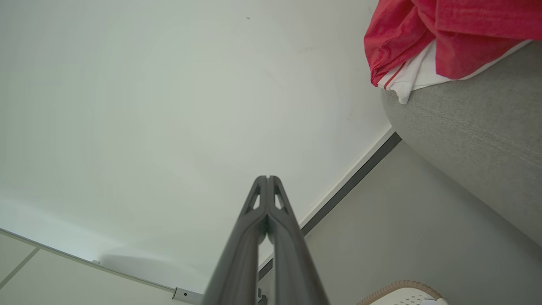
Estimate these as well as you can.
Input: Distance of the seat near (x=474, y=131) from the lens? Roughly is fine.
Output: Approximately 20 cm.
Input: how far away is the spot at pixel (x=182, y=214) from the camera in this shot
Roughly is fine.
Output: The camera is 82 cm from the spot at pixel (x=182, y=214).
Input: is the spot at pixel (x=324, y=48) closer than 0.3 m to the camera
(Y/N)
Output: N.
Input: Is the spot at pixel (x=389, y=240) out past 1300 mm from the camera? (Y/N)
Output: N.
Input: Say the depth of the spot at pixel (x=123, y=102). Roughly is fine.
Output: The camera is 60 cm from the spot at pixel (x=123, y=102).
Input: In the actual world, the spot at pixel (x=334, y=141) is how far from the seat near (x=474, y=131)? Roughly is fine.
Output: Roughly 48 cm.
